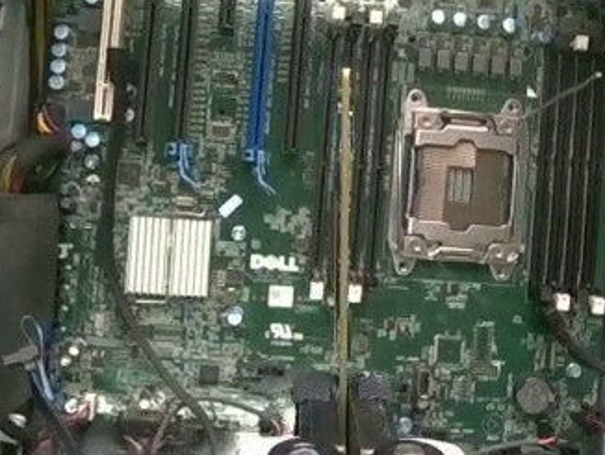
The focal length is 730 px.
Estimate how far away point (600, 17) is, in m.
0.420
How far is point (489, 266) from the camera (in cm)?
41.1
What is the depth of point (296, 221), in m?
0.404
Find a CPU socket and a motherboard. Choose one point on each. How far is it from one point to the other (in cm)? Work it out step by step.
CPU socket: at (459, 166), depth ≈ 40.9 cm
Motherboard: at (476, 43), depth ≈ 41.4 cm
Difference in the image plane ≈ 7.0 cm
Depth difference = 41.4 − 40.9 = 0.5 cm
Distance = √(difference in the image plane² + depth difference²) = √(7.0² + 0.5²) = 7.0 cm
